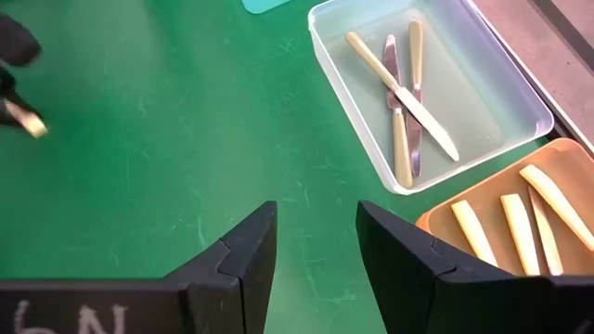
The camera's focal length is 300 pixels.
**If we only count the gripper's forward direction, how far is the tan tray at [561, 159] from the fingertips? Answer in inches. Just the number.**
8.5

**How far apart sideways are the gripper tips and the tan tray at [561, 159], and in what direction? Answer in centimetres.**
right: 28.5

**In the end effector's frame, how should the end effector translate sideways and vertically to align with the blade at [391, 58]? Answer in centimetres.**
right: 12.4, up: 5.0

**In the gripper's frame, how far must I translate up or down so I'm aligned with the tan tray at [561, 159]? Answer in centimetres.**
down: 5.2

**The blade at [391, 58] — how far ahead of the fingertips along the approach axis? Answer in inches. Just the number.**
13.7

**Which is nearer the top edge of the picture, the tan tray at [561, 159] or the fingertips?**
the tan tray at [561, 159]

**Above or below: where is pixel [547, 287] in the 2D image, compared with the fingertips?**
below

